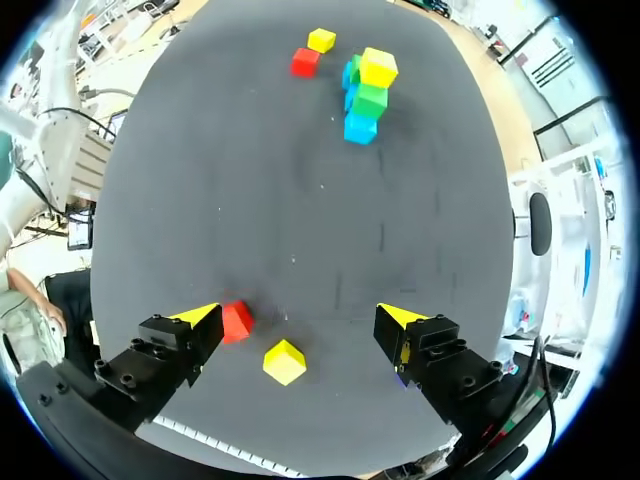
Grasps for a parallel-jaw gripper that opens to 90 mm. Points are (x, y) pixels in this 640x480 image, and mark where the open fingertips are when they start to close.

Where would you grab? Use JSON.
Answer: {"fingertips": [[259, 337], [308, 374]]}

